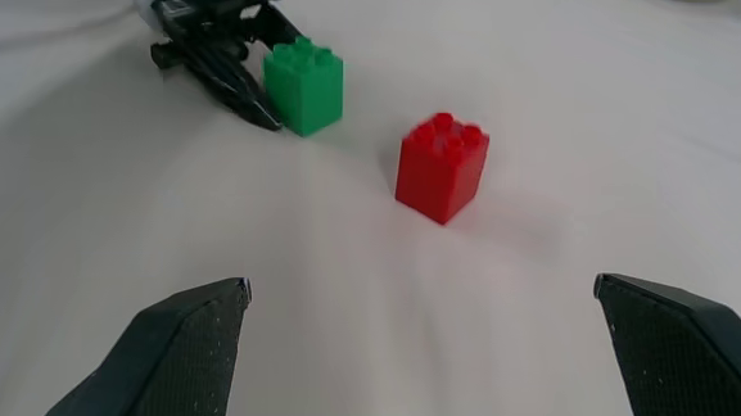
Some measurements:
**If someone looked at this image through the back of the sheet, on which side of the green cube seen at (302, 71) would they see the red cube seen at (444, 150), right or left?**
left

**For someone facing the camera, would it be right to tell them the green cube seen at (302, 71) is on their right compared to the red cube seen at (444, 150)?**
yes

